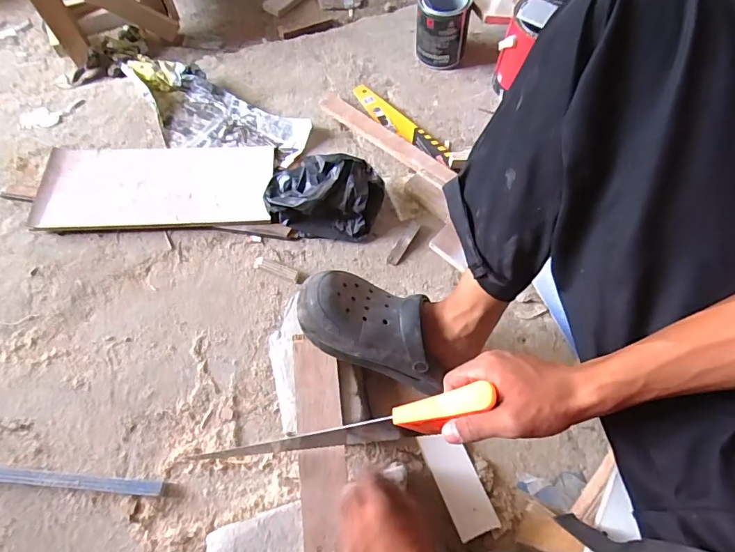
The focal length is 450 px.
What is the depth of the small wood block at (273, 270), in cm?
75.1
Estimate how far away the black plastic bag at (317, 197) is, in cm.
77.2
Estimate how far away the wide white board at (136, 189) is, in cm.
80.7
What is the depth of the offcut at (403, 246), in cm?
78.5
